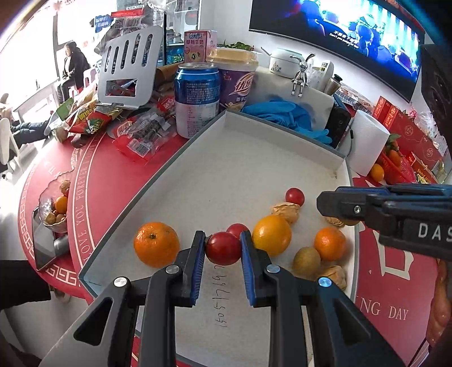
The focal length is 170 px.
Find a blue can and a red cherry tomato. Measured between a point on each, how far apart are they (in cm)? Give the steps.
Blue can: pixel (197, 98), depth ≈ 19.9 cm
Red cherry tomato: pixel (223, 248), depth ≈ 10.6 cm
Difference across the image ≈ 15.9 cm
Depth difference = 19.9 - 10.6 = 9.3 cm
Total distance = √(difference across the image² + depth difference²) = √(15.9² + 9.3²) = 18.4 cm
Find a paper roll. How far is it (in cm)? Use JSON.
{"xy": [367, 147], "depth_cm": 21.2}
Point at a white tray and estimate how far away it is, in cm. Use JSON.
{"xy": [254, 147], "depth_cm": 24.8}
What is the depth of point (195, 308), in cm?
11.5
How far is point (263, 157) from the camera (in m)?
0.24
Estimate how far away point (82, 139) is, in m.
0.26
